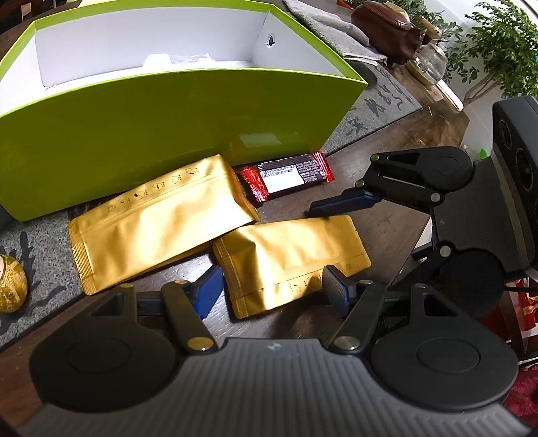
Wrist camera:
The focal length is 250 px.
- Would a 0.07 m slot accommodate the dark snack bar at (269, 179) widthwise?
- Yes
